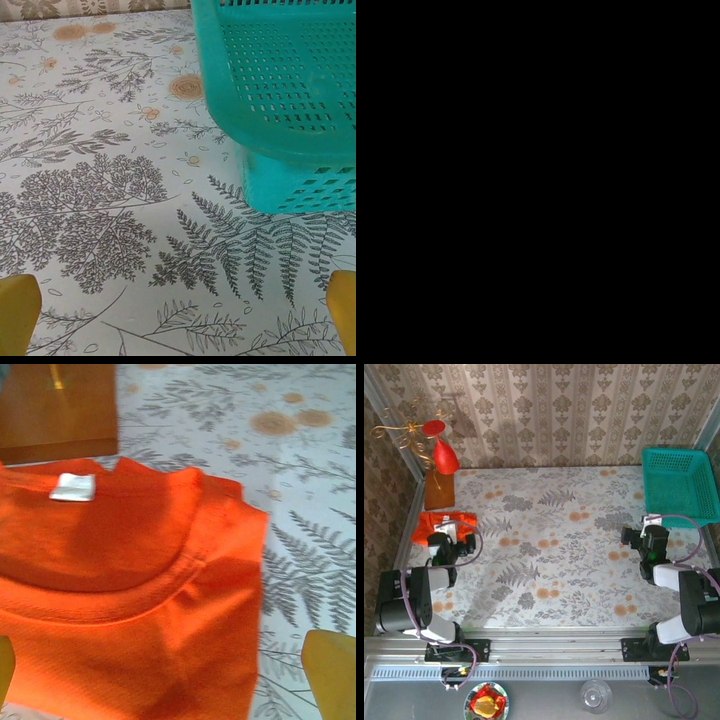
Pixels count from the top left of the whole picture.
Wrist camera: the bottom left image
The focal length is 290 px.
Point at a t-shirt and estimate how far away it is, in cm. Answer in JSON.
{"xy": [104, 586], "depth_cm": 13.8}
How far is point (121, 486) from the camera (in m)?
0.170
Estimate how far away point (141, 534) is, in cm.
15.8
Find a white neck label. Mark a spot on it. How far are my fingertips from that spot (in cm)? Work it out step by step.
Where the fingertips would meet: at (157, 648), depth ~ 9.4 cm
White neck label: at (73, 486), depth ~ 17.1 cm
Ahead = object depth - fingertip depth = 17.1 - 9.4 = 7.7 cm
Right of the fingertips ~ -4.8 cm
Down from the fingertips ~ -6.7 cm
Total distance = sqrt(ahead**2 + right**2 + down**2) = sqrt(7.7**2 + (-4.8)**2 + (-6.7)**2) = 11.3 cm
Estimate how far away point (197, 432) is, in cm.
26.6
